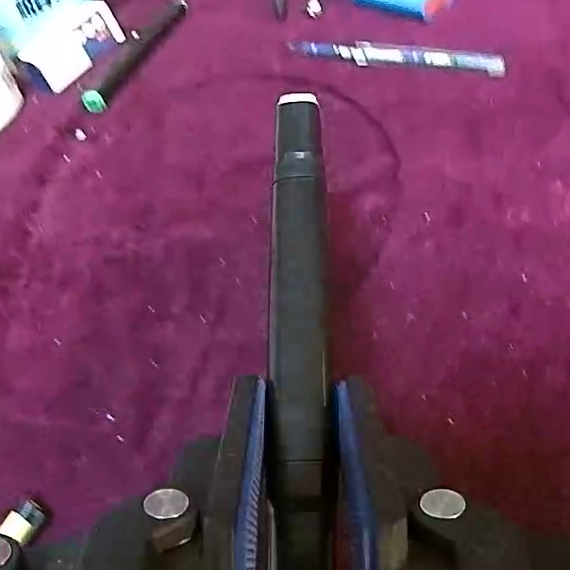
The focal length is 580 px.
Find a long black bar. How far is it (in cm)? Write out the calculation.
Pixel: (300, 421)
Edges: (268, 368), (326, 367)
Apparent span = sqrt((326 - 268)**2 + (368 - 367)**2) = 58 px
Actual span ~ 1.2 cm
Depth = focal length * actual span / apparent span = 580 * 1.2 / 58 = 12.0 cm
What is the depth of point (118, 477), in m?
0.17
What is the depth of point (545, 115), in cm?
24.5
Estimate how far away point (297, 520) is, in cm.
10.2
